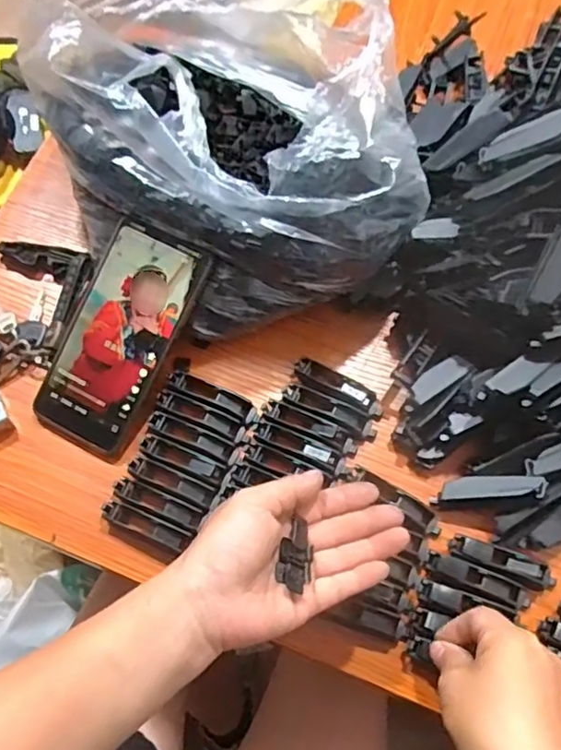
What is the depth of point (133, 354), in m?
0.445
